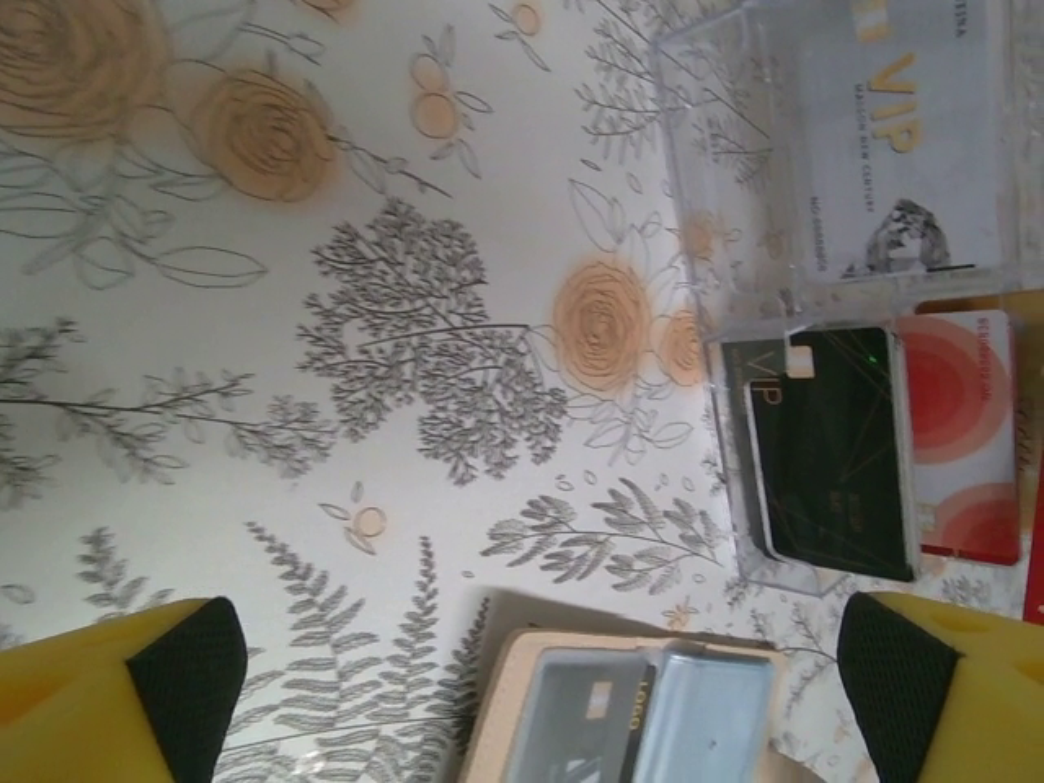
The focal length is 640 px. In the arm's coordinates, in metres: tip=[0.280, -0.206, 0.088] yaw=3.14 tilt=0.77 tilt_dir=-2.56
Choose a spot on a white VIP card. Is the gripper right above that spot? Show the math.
White VIP card: at (898, 77)
Where the gripper would land: (343, 526)
Gap right in the picture ≈ 0.155 m
Gap up in the picture ≈ 0.123 m
Picture right, in the arm's axes = (cos(yaw), sin(yaw)) = (cos(3.14), sin(3.14)) = (-1.000, 0.002)
Picture up, in the arm's axes = (-sin(yaw), cos(yaw)) = (-0.002, -1.000)
Move = gap right × picture right + gap up × picture up = 0.155 × (-1.000, 0.002) + 0.123 × (-0.002, -1.000) = (-0.155, -0.123) m
Target = tip + move = (0.280, -0.206) + (-0.155, -0.123) = (0.125, -0.329) m
Distance to move = √((-0.155)² + (-0.123)²) = 0.198 m
Lined up (within 0.02 m)? 0.198 ≥ 0.02, so no
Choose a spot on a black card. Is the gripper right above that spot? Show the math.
Black card: at (824, 428)
Where the gripper would land: (343, 526)
Gap right in the picture ≈ 0.154 m
Gap up in the picture ≈ 0.014 m
Picture right, in the arm's axes = (cos(yaw), sin(yaw)) = (cos(3.14), sin(3.14)) = (-1.000, 0.002)
Picture up, in the arm's axes = (-sin(yaw), cos(yaw)) = (-0.002, -1.000)
Move = gap right × picture right + gap up × picture up = 0.154 × (-1.000, 0.002) + 0.014 × (-0.002, -1.000) = (-0.154, -0.014) m
Target = tip + move = (0.280, -0.206) + (-0.154, -0.014) = (0.126, -0.220) m
Distance to move = √((-0.154)² + (-0.014)²) = 0.155 m
Lined up (within 0.02 m)? 0.155 ≥ 0.02, so no
